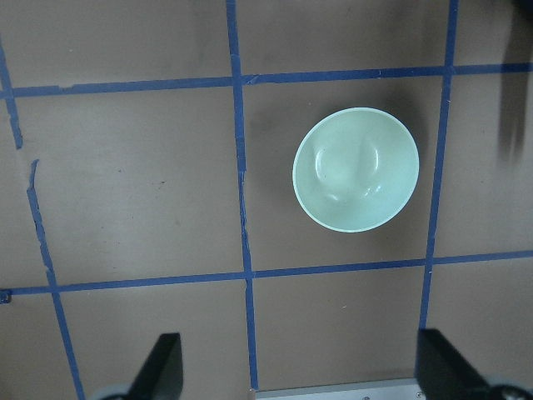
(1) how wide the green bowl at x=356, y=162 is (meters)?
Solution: 0.137 m
